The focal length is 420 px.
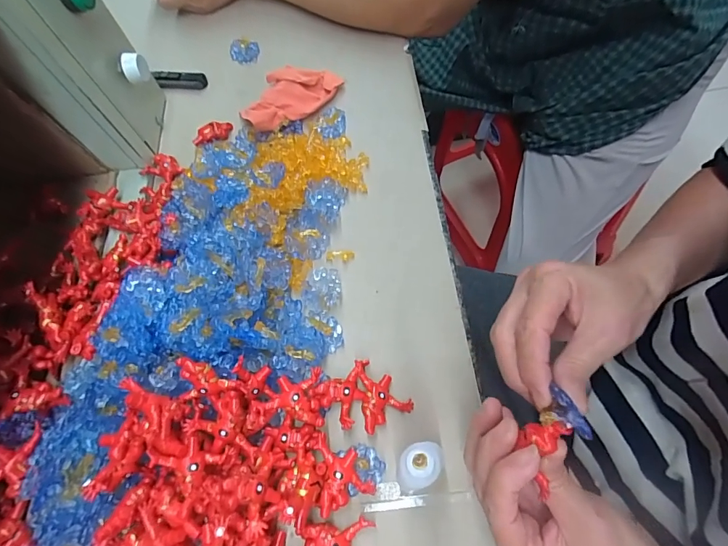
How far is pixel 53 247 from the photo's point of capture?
1.213 ft

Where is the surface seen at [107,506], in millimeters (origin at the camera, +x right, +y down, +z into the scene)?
(-166, 151, 271)

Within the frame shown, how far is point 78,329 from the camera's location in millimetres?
319

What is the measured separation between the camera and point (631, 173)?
22.12 inches

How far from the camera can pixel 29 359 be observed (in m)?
0.315

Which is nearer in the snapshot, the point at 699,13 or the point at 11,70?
the point at 11,70

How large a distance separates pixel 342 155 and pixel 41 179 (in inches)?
11.39

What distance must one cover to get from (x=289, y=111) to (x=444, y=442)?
333 mm

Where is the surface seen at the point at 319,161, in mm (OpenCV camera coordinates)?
(-42, -105, 396)

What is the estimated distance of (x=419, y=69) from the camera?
641 millimetres

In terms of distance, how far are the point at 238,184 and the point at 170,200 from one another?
6.4 cm

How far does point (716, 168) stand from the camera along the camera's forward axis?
35.0cm

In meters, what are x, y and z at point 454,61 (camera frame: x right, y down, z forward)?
(0.134, -0.316, 0.626)

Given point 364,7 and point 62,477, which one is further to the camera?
point 364,7

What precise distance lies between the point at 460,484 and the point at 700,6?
542 millimetres

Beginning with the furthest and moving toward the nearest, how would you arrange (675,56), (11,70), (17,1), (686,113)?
(686,113), (675,56), (11,70), (17,1)

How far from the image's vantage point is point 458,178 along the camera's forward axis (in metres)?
1.174

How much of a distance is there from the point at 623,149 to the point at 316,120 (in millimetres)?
407

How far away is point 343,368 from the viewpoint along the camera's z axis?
0.326 meters

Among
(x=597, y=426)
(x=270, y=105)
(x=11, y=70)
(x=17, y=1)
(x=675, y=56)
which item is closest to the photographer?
(x=17, y=1)

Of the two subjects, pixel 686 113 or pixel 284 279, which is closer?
pixel 284 279

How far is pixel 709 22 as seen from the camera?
456mm

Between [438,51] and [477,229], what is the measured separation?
69.3 centimetres
